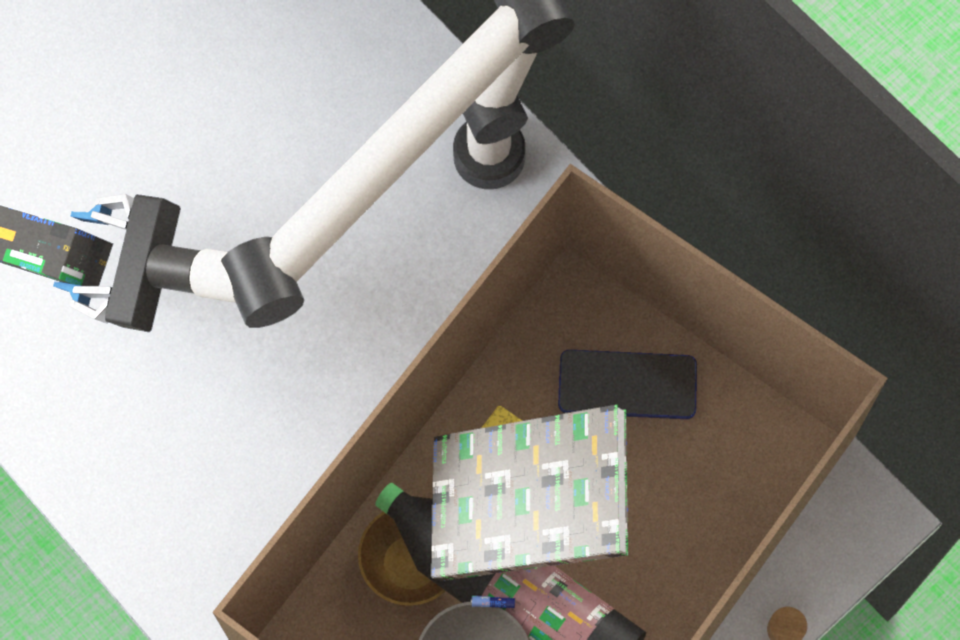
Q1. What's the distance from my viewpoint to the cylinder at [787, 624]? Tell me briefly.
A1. Estimated at 2.32m.

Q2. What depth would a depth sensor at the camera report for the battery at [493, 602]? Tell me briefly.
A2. Roughly 2.21m from the viewpoint.

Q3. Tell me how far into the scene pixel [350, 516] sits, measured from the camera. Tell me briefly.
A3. Depth: 2.38m.

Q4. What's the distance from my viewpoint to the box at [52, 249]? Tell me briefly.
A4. It's 2.25m away.

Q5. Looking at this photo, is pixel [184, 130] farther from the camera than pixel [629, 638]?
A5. Yep

